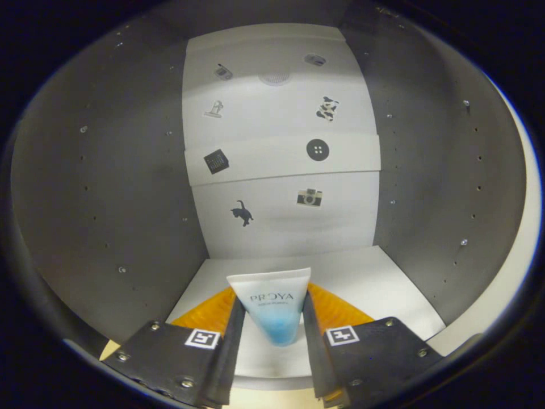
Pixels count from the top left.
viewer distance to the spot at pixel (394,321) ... 0.058m
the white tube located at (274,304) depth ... 0.109m
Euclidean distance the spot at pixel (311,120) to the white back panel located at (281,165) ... 0.104m
